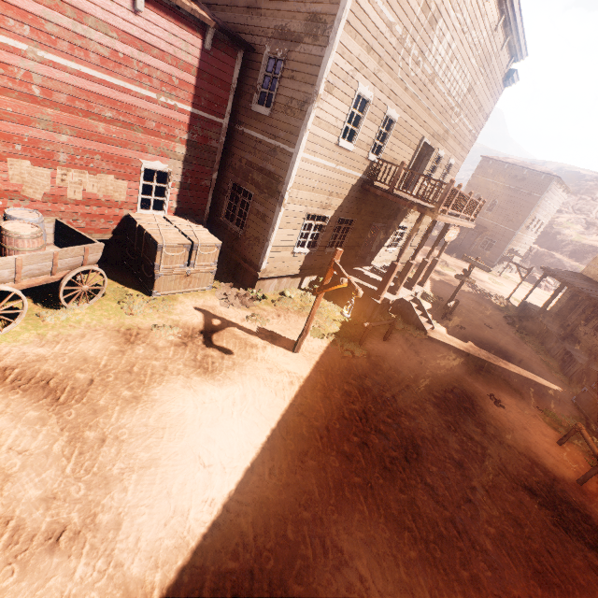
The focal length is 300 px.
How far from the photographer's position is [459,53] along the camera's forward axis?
11602 mm

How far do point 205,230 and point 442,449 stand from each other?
9.43 meters

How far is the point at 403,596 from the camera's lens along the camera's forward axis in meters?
4.61

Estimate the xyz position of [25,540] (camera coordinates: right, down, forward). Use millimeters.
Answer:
(-3421, 3023, 3742)

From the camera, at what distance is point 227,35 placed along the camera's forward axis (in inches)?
323

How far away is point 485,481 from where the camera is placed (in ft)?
23.6

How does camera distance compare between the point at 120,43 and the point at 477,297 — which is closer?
the point at 120,43

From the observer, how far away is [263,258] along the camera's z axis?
33.4 feet

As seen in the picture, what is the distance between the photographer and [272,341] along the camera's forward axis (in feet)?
29.6

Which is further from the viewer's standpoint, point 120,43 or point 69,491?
point 120,43

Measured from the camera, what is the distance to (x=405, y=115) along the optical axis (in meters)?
11.4

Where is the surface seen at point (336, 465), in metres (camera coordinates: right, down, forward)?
(0.78, 3.44, 6.16)

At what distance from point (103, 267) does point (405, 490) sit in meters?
10.2

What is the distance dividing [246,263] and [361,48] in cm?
711

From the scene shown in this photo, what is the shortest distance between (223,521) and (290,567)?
1.18 meters

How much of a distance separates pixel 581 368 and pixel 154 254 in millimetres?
18982

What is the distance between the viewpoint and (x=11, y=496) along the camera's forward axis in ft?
13.3

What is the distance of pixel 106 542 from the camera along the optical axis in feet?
13.1

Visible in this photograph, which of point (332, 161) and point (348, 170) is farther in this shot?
point (348, 170)

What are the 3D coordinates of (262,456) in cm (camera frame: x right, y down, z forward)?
(-71, 304, 577)

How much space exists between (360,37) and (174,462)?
10.9 m

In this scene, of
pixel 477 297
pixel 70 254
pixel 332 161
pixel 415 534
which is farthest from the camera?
pixel 477 297

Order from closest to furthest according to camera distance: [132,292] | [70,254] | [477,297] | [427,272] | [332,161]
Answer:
[70,254] → [132,292] → [332,161] → [427,272] → [477,297]
